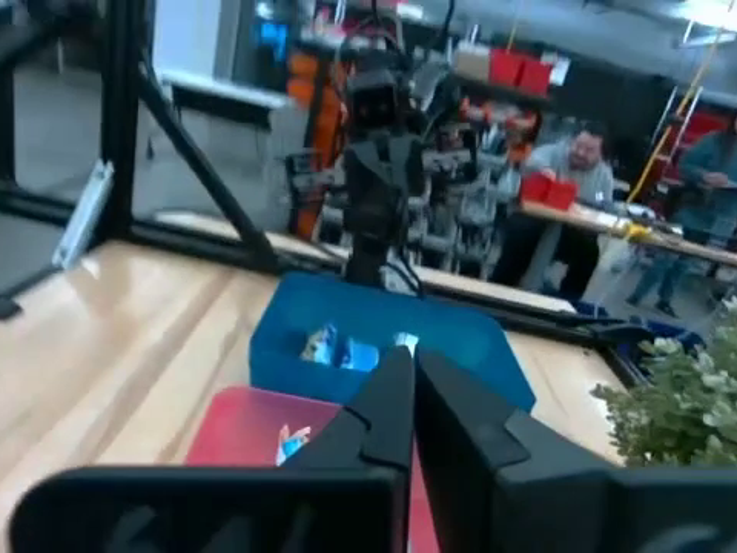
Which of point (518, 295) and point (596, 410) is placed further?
point (518, 295)

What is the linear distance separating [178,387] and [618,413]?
1.137 feet

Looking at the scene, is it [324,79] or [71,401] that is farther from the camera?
[324,79]

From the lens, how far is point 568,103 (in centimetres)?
362.8

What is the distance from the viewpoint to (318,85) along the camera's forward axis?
2.297 meters

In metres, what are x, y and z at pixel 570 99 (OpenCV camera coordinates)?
(1.466, -1.289, 3.621)

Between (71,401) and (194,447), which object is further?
(71,401)

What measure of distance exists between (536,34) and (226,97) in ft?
7.560

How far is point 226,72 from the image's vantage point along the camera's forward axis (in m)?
3.907

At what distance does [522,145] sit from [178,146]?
5.745ft

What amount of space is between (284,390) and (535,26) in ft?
13.113

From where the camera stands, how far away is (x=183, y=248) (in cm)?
67.4

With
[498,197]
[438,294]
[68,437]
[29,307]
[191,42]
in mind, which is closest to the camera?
[68,437]

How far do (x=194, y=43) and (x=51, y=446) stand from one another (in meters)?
4.176

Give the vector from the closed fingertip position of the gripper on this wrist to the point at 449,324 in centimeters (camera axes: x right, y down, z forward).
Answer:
(8.1, 3.5, 45.1)

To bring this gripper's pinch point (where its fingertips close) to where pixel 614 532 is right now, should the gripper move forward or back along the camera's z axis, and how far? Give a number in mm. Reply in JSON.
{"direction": "back", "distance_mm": 75}

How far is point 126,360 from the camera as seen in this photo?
17.71 inches

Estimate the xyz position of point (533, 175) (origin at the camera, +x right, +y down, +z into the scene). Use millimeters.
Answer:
(707, -431, 2140)

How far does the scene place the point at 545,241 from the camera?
7.949 ft

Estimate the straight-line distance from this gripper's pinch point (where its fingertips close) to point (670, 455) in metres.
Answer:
0.244

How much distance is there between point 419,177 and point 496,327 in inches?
7.32

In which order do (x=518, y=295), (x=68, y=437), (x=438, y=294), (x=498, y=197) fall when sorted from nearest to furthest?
(x=68, y=437)
(x=438, y=294)
(x=518, y=295)
(x=498, y=197)

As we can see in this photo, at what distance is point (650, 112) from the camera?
3631 mm

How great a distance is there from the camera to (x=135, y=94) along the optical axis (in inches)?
23.52

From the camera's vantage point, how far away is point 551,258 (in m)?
2.460

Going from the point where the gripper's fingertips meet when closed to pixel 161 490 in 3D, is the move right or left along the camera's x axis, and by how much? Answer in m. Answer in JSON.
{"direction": "left", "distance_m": 0.023}

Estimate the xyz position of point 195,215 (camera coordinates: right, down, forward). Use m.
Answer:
(-0.272, -0.095, 0.777)
